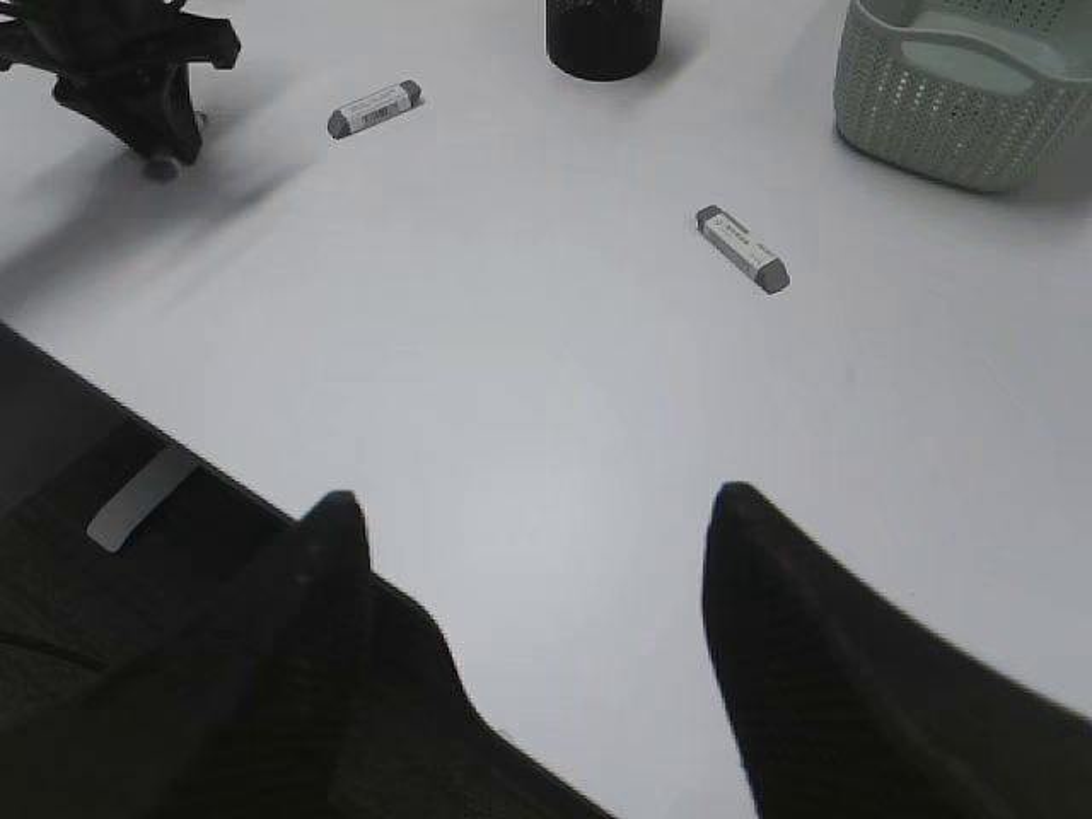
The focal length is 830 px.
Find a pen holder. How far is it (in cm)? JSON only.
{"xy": [601, 41], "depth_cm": 54.0}
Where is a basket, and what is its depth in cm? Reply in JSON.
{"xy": [964, 92], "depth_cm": 44.2}
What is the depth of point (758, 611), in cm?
9.7
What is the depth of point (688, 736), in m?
0.33
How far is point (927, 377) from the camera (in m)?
0.42
